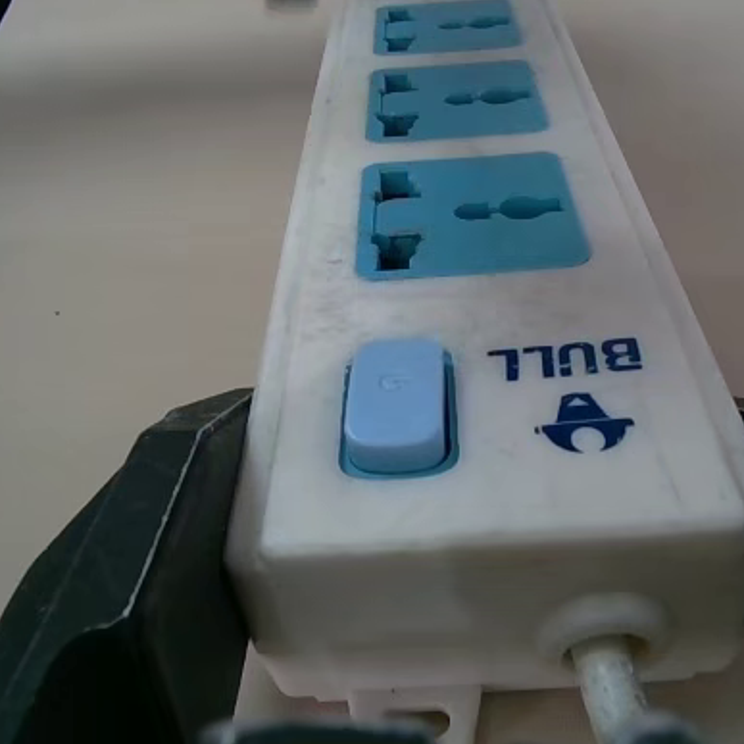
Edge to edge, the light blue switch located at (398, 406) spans 11 millimeters.
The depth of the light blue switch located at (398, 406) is 77 millimeters.
